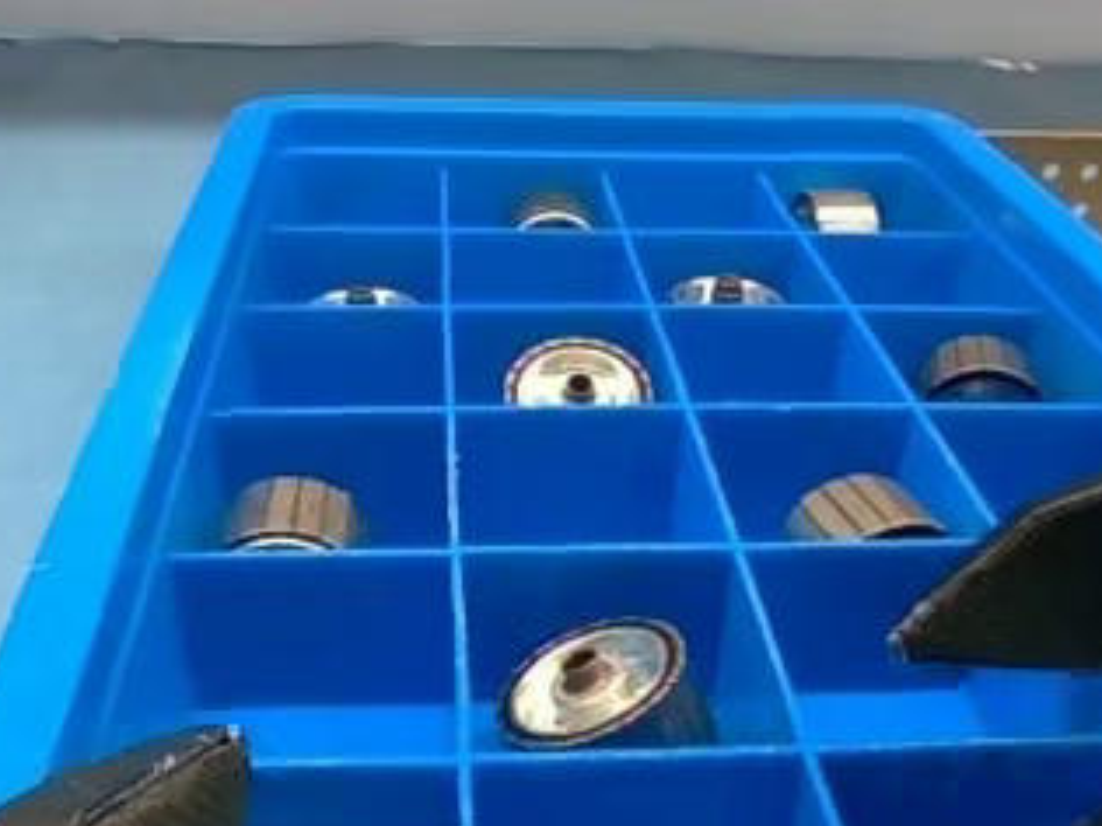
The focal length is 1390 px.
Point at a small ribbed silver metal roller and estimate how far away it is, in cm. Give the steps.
Pixel: (281, 512)
Endpoints: (232, 512), (355, 512)
Size in the image = 355 - 232 = 123 px
Physical size ≈ 2.2 cm
Distance from the camera = focal length * physical size / size in the image = 1390 * 2.2 / 123 = 24.9 cm
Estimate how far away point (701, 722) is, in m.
0.226
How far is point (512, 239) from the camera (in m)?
0.371
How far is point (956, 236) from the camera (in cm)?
38.5
